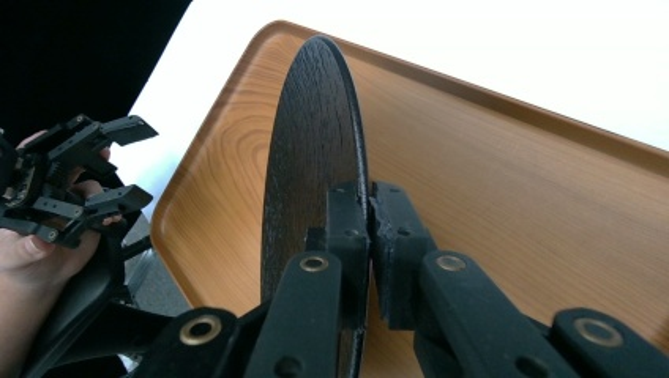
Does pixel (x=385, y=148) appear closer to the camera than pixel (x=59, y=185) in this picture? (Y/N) Y
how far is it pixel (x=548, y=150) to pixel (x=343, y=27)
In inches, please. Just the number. 8.0
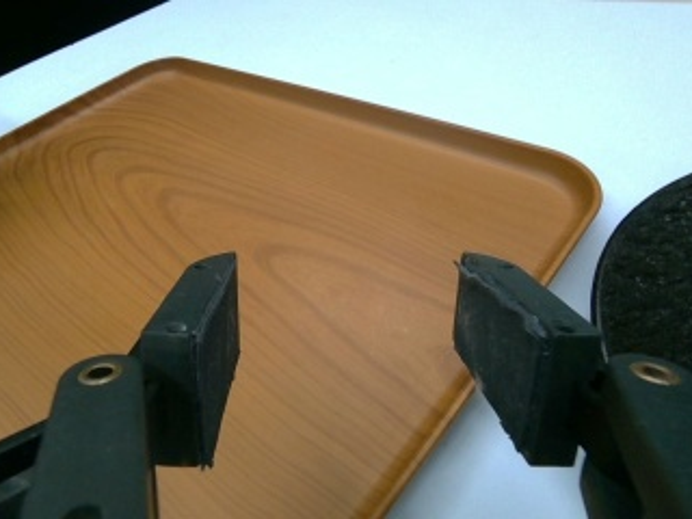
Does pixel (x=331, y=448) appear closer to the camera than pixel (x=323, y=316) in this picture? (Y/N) Y
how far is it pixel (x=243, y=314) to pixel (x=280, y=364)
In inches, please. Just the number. 1.3
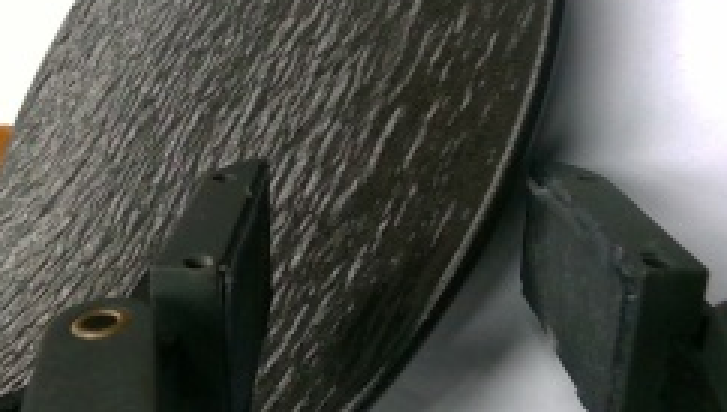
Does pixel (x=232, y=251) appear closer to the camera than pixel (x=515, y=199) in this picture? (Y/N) Y
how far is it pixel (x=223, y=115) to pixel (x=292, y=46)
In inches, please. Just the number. 1.1
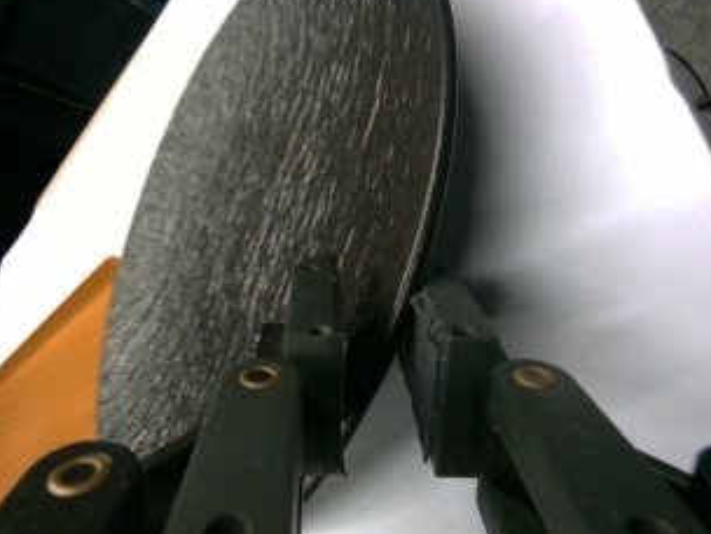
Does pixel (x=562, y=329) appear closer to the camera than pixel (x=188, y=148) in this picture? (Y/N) Y
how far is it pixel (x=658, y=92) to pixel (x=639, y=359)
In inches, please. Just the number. 2.1
